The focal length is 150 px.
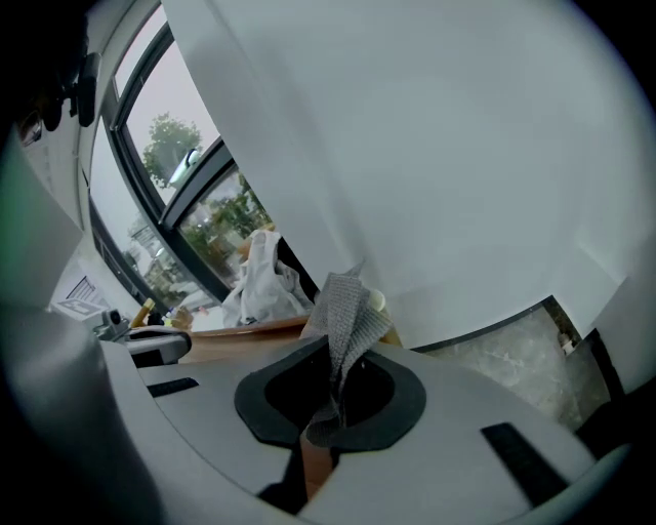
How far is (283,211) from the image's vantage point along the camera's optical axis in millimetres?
266

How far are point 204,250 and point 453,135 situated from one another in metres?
1.270

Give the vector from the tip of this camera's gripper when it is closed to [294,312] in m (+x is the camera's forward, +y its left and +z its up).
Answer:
(0.308, 0.106, -0.090)

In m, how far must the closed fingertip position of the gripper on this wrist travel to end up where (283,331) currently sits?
0.094

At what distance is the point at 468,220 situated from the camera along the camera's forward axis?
0.814 feet

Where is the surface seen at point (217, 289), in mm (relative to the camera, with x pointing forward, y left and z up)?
(895, 791, -193)

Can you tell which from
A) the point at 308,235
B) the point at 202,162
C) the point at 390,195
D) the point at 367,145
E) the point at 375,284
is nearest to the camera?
the point at 367,145

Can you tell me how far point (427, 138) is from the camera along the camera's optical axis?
180mm

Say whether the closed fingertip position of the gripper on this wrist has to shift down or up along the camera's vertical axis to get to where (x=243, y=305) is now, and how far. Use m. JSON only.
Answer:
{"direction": "down", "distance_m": 0.099}

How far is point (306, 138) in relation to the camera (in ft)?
0.648

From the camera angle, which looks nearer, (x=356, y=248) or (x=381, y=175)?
(x=381, y=175)

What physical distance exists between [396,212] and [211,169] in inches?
26.09

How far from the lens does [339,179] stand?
0.234m

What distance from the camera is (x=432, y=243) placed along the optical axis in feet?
0.941

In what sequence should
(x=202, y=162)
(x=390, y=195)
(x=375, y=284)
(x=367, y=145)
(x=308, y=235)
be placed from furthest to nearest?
1. (x=202, y=162)
2. (x=375, y=284)
3. (x=308, y=235)
4. (x=390, y=195)
5. (x=367, y=145)

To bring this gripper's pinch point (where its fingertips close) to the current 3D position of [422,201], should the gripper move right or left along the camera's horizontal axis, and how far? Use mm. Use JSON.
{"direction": "right", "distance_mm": 160}

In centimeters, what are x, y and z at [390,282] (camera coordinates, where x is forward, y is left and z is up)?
(35.6, -13.1, -5.1)

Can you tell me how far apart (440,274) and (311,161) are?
1.188 feet

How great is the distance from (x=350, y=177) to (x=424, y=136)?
0.447ft

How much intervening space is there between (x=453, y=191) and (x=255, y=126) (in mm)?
346

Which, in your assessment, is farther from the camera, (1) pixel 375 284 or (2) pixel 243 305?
(2) pixel 243 305

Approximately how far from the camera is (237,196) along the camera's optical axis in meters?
0.629

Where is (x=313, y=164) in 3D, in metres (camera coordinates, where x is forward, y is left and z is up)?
(0.221, 0.035, 0.152)

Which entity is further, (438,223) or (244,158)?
(438,223)

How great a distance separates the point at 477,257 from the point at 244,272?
2.816ft

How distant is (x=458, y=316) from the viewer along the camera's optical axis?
420 millimetres

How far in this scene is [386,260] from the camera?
320mm
